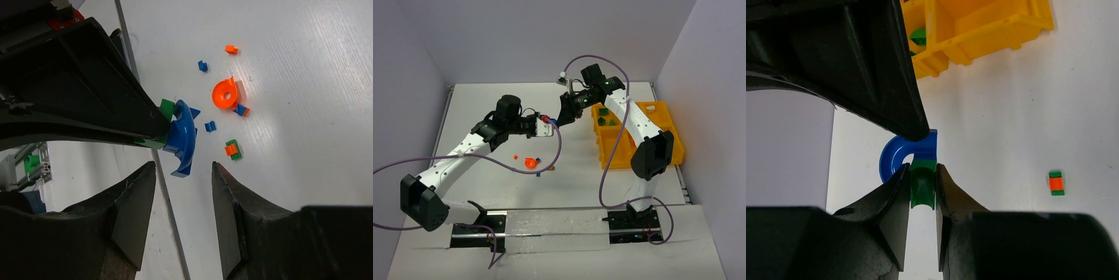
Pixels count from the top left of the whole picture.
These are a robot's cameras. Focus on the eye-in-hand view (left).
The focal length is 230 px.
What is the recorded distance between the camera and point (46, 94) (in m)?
0.129

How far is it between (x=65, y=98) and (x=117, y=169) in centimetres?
48.6

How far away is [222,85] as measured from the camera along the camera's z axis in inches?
15.22

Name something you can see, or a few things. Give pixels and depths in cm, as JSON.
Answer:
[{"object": "blue arch", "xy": [184, 137], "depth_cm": 14.1}, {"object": "orange round dish", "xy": [224, 93], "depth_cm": 38.7}]

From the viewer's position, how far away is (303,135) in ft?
1.067

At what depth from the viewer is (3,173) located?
892 millimetres

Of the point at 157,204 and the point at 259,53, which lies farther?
the point at 157,204

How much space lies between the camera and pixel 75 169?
71.4 cm

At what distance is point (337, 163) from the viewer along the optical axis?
30.0 cm

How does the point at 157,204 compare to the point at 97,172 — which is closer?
the point at 157,204

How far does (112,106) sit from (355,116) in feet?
0.979

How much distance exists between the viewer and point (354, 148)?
28.9 centimetres

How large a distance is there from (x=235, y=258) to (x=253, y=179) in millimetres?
314

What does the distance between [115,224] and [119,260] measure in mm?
15

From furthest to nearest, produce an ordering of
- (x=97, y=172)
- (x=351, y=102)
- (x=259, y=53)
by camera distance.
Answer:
(x=97, y=172)
(x=259, y=53)
(x=351, y=102)

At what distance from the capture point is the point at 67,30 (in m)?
0.125

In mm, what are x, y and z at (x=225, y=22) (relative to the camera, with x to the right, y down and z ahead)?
(61, -207, 404)

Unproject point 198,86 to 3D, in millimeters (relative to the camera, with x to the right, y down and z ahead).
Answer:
(14, -100, 436)
